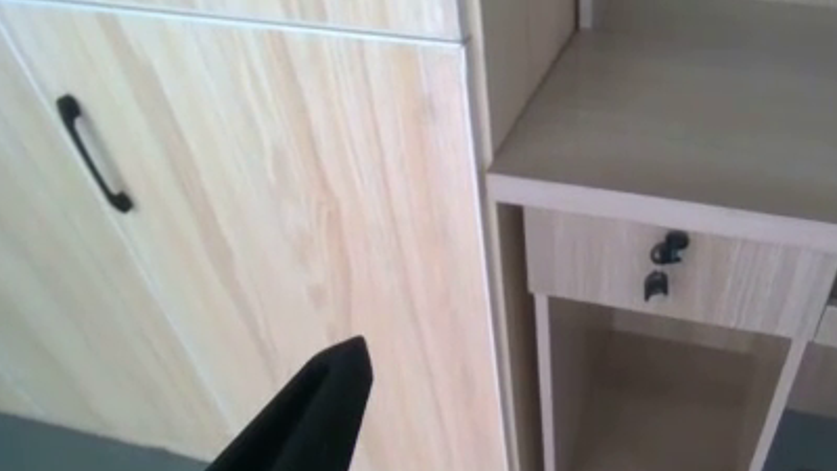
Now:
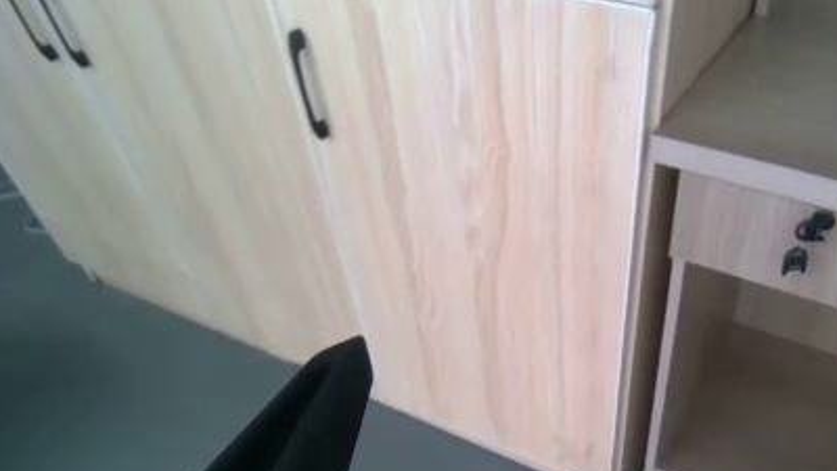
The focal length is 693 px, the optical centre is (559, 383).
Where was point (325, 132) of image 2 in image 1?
[127, 205]
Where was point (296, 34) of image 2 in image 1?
[66, 101]
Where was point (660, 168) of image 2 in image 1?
[501, 206]
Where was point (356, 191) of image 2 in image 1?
[178, 263]
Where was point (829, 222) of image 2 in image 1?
[683, 242]
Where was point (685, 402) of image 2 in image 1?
[577, 425]
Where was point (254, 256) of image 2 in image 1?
[78, 343]
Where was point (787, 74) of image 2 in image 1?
[620, 89]
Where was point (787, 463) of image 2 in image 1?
[688, 468]
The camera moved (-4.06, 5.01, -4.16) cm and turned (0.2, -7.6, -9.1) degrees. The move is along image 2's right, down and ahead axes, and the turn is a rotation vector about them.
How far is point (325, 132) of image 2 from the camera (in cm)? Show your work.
In image 1: (127, 205)
Lens distortion: small
With the camera's turn undone = (127, 205) rotated by (-0.2, 7.6, 9.1) degrees = (276, 165)
Parallax in x = 276 − 325 = -49 px
Pixels from centre = 276 − 559 = -283 px
Depth = (focal length × move right − pixels from centre × move ahead) ÷ parallax = (693 × (-4.06) − (-283) × (-4.16)) ÷ (-49) = (-2813.58 − 1177.28) ÷ (-49) = -3990.86 ÷ (-49) = 81.4 cm
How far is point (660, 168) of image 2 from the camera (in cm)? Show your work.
In image 1: (501, 206)
Lens distortion: small
With the camera's turn undone = (501, 206) rotated by (-0.2, 7.6, 9.1) degrees = (621, 209)
Parallax in y = 209 − 168 = 41 px
Pixels from centre = 209 − 383 = -174 px
Depth = (focal length × move down − pixels from centre × move ahead) ÷ parallax = (693 × 5.01 − (-174) × (-4.16)) ÷ 41 = (3471.93 − 723.84) ÷ 41 = 2748.09 ÷ 41 = 67.0 cm
